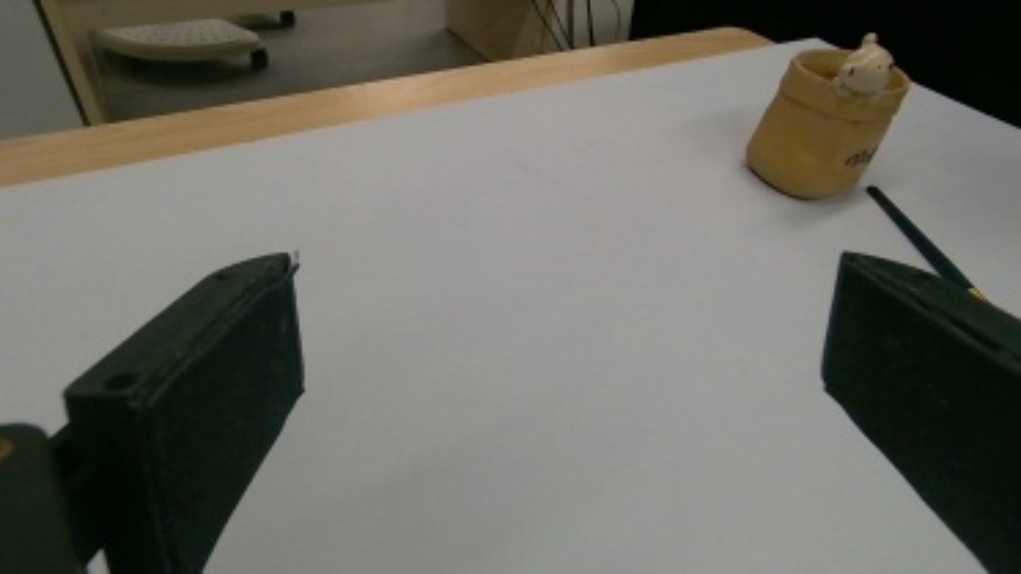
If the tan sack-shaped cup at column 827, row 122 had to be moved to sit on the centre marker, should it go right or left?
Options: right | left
left

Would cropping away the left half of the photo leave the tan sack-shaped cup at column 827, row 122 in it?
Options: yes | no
yes

